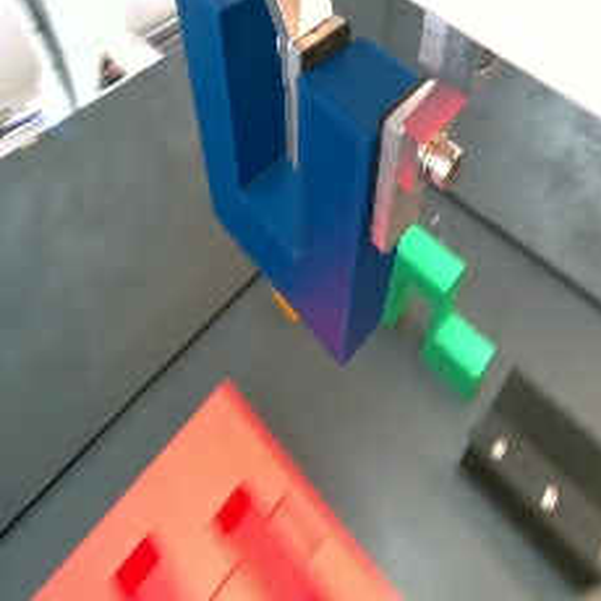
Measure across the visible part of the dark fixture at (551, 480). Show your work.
Physical size ≈ 9.1 cm
Opposite edges: (518, 518), (591, 436)
Apparent size = √((591 - 518)² + (518 - 436)²) = 110 px
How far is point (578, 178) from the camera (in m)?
0.483
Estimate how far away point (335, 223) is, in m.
0.154
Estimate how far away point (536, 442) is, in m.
0.388
